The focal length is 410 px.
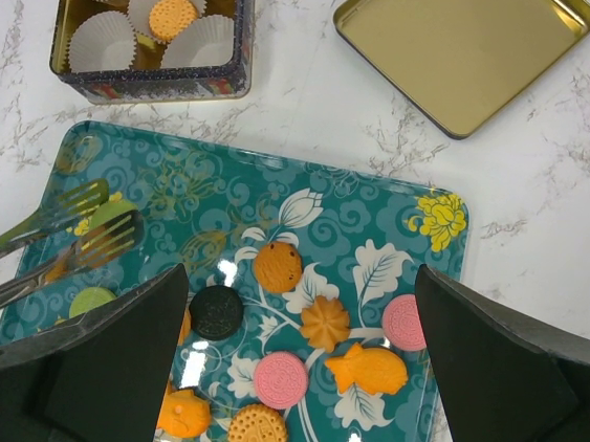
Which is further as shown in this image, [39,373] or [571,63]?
[571,63]

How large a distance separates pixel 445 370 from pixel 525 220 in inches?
10.62

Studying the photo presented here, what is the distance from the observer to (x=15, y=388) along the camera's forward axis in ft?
0.208

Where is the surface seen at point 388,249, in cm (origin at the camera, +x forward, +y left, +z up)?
(34.4, -7.9, -2.4)

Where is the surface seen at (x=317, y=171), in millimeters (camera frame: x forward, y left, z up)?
(365, -20, 44)

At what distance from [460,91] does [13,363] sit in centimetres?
38.1

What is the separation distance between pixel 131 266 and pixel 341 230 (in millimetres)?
190

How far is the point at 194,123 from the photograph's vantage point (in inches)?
15.53

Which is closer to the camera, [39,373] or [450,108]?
[39,373]

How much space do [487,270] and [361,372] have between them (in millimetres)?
134

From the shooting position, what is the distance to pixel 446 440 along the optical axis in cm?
31.5

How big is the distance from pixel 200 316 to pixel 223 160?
0.141 m

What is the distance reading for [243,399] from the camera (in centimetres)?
33.7

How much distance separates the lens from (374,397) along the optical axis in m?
0.324

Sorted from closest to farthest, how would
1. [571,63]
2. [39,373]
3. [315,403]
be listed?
[39,373] < [315,403] < [571,63]

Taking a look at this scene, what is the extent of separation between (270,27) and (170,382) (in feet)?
1.123

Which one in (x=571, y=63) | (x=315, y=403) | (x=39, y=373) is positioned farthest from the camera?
(x=571, y=63)

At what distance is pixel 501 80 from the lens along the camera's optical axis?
361 millimetres

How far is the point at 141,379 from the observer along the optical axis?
4.34 inches

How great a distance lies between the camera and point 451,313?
4.47 inches

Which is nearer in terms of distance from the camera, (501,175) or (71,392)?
(71,392)

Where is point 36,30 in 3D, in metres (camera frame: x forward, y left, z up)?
(0.439, 0.276, 0.203)

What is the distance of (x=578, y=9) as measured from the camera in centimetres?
35.8
